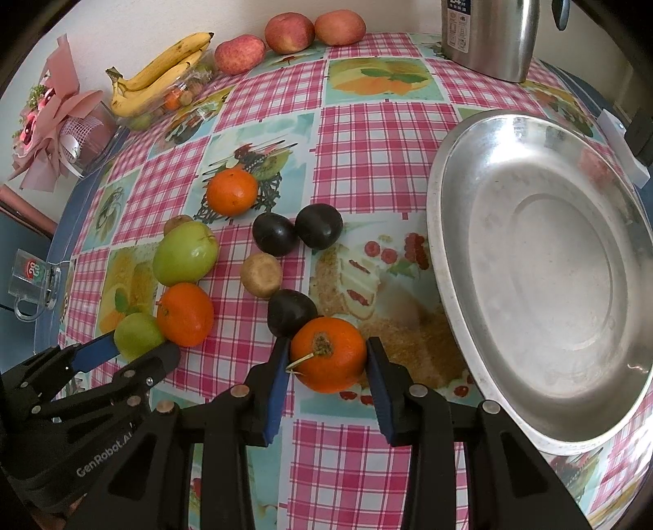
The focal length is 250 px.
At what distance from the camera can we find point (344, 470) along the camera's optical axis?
0.109 metres

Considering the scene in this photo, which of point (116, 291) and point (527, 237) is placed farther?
point (116, 291)

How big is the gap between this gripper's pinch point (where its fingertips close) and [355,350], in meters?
0.028

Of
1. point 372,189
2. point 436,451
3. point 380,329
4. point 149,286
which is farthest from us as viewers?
point 149,286

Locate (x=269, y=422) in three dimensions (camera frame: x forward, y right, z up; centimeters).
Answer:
(6.8, -1.8, -4.5)

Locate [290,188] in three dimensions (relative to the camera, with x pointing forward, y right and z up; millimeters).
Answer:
(171, -25, 66)

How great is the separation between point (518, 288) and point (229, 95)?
367mm

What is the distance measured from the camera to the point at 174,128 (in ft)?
0.830

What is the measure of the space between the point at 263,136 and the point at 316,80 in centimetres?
10.0

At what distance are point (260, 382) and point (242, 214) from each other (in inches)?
5.16

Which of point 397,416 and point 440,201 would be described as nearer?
point 397,416

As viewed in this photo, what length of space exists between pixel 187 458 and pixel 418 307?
0.127 m

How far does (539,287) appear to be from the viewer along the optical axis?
113 millimetres

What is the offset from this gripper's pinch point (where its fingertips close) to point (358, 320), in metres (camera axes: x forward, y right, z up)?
(0.005, 0.017, 0.015)

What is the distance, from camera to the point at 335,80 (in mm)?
203

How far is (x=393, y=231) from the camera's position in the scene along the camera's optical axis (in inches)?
5.68

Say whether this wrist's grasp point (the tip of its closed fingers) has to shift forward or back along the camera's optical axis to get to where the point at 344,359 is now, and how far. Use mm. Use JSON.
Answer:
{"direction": "back", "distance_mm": 27}

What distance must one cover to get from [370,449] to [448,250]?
4.35 inches

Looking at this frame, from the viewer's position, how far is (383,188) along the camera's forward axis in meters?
0.155

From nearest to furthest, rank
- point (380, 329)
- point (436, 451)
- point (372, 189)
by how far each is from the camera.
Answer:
point (436, 451), point (380, 329), point (372, 189)

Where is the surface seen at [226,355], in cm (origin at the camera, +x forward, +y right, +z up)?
(14.4, -6.2, -4.8)

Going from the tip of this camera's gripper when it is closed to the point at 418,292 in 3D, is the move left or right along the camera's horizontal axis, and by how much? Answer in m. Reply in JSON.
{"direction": "right", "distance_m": 0.050}

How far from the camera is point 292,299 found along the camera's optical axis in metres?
0.128

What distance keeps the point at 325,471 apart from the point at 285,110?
29.3 cm

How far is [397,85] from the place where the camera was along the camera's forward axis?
0.604 ft

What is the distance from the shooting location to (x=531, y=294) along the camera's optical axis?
113 millimetres
